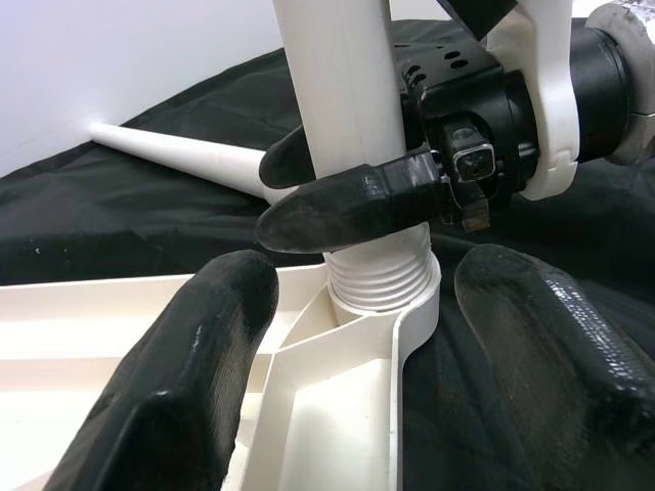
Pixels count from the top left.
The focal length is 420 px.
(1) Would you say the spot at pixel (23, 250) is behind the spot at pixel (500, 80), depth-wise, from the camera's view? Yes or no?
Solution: yes
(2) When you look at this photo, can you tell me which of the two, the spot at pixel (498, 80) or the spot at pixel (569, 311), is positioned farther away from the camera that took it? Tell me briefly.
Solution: The spot at pixel (498, 80), it's more distant.
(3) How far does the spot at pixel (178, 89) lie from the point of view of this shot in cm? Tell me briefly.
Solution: Maybe 53.2 centimeters.
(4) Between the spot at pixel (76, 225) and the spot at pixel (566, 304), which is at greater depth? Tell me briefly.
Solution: The spot at pixel (76, 225) is more distant.
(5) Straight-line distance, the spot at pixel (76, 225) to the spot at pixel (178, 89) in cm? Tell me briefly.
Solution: ~28.1 centimeters
